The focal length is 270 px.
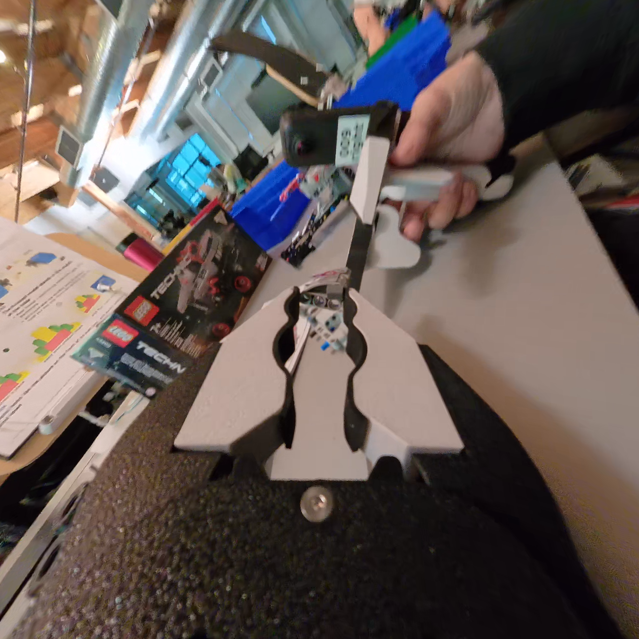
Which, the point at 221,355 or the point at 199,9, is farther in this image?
the point at 199,9

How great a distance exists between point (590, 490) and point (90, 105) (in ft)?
18.755

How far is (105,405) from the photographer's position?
5.620 ft

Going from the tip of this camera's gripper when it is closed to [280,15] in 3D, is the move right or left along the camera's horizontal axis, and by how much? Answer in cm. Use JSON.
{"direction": "left", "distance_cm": 72.9}

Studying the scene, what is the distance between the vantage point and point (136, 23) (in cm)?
299.1

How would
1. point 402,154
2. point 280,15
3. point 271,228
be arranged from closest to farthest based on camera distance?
1. point 402,154
2. point 271,228
3. point 280,15

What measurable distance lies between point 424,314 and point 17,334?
54.8 cm

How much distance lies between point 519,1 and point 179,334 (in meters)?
1.162

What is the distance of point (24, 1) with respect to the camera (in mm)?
2648

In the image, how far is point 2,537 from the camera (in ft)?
2.962

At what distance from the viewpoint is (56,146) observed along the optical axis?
4275 mm

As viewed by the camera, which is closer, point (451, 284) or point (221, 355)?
point (221, 355)

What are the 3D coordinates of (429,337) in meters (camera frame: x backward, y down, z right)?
(-0.186, 0.013, 0.076)

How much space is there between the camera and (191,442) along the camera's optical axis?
2.53 inches

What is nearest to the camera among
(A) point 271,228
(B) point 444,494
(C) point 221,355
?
(B) point 444,494

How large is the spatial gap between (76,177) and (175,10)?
319.5 centimetres

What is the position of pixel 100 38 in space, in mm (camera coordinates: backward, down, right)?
(-3072, -3225, -2508)

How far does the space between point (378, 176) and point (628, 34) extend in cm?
19.4

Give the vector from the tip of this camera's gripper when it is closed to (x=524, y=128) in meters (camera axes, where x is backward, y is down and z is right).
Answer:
(-0.055, -0.133, 0.159)

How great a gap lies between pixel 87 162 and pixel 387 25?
16.812 ft

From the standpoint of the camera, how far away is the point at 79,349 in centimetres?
33.9

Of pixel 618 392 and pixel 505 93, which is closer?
pixel 618 392

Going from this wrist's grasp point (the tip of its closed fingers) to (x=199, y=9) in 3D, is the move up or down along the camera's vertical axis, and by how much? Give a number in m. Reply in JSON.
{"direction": "up", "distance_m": 4.882}

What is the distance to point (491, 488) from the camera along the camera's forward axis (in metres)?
0.056

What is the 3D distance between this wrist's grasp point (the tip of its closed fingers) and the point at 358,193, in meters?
0.063

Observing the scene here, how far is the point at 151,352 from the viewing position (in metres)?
0.363

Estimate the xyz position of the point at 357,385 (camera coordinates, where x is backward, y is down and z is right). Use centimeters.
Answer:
(-7.9, 1.9, 1.1)
